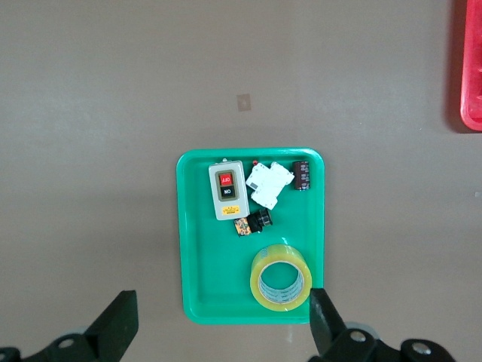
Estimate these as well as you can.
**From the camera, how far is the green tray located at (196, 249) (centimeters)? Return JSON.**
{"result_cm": 56.6}

